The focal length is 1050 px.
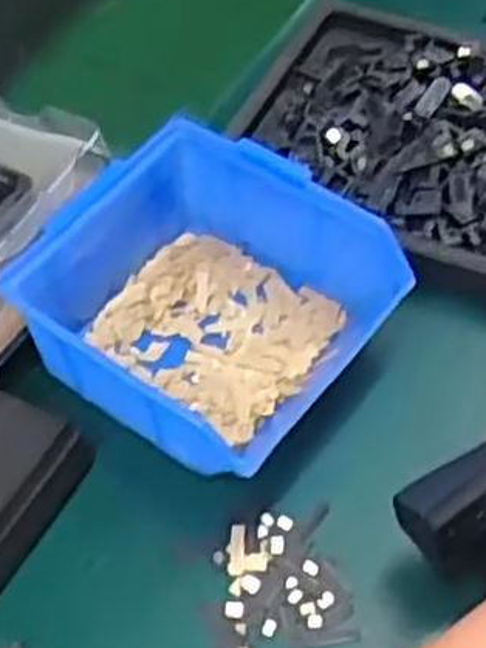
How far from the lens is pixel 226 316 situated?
1.590 feet

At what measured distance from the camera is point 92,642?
0.400 metres

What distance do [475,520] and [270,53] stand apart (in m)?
0.326

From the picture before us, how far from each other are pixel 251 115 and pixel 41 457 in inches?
9.11

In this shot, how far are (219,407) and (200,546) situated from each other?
6.1 cm

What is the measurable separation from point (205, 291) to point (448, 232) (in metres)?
0.117

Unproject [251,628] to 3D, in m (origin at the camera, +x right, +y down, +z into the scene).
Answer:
(0.003, 0.118, 0.402)

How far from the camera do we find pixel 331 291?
0.484 m

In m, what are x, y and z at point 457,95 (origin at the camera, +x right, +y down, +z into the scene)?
(0.109, -0.116, 0.531)

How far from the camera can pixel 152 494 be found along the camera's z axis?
1.448ft

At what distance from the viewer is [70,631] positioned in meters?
0.403

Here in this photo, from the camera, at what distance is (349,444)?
451 mm

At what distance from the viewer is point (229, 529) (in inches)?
16.77

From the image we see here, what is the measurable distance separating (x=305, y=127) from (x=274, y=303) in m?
0.096

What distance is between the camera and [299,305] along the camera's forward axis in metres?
0.489

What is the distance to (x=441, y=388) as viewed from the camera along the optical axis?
0.470m

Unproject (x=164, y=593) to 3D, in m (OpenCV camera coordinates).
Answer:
(-0.031, 0.107, 0.412)

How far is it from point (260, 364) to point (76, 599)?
12.9 cm
